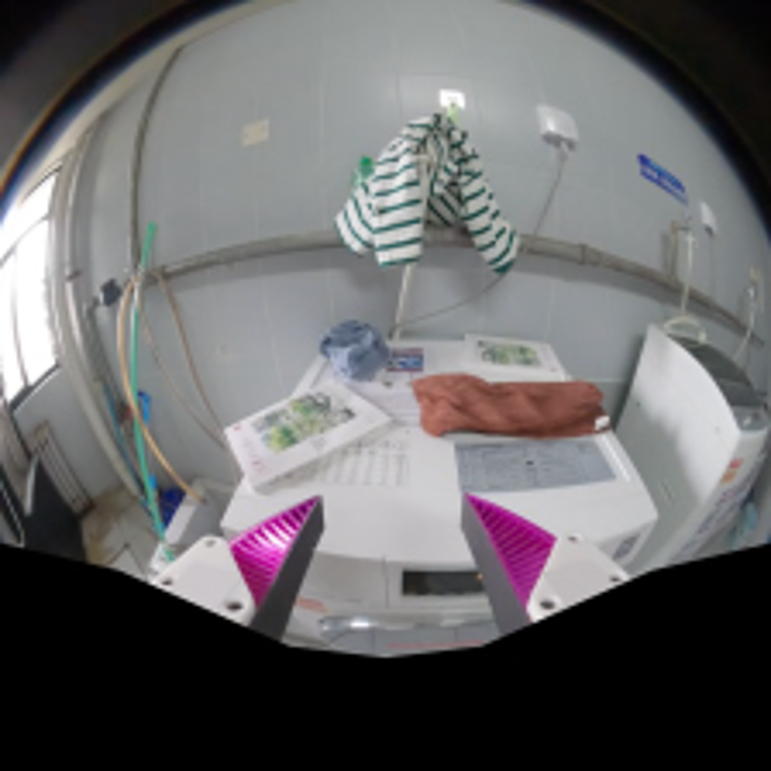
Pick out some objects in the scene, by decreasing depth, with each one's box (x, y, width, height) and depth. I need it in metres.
1. white box: [465, 334, 103, 48]; 0.649 m
2. blue crumpled cloth: [320, 320, 69, 62]; 0.632 m
3. grey metal pipe: [148, 227, 599, 107]; 0.599 m
4. green striped shirt: [334, 114, 186, 158]; 0.480 m
5. brown folded cloth: [413, 375, 193, 62]; 0.475 m
6. white box: [224, 382, 168, 107]; 0.450 m
7. white washing machine: [220, 341, 437, 313]; 0.281 m

